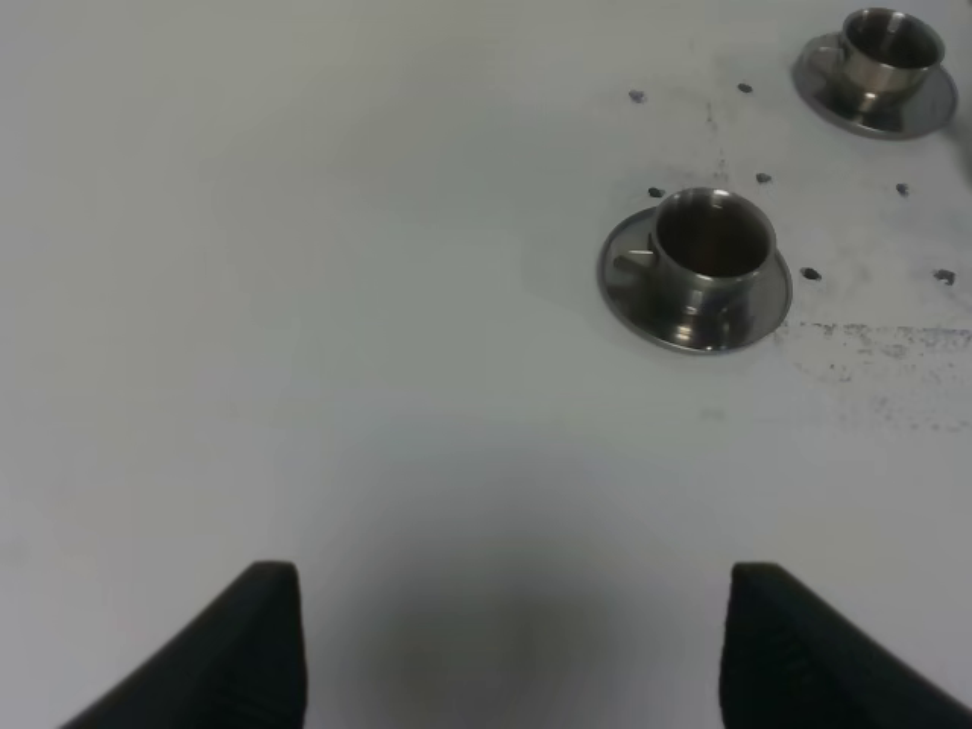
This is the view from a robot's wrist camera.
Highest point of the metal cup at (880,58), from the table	1.4 inches
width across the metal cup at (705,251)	2.2 inches
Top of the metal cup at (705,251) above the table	1.7 inches
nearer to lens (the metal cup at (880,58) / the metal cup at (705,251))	The metal cup at (705,251)
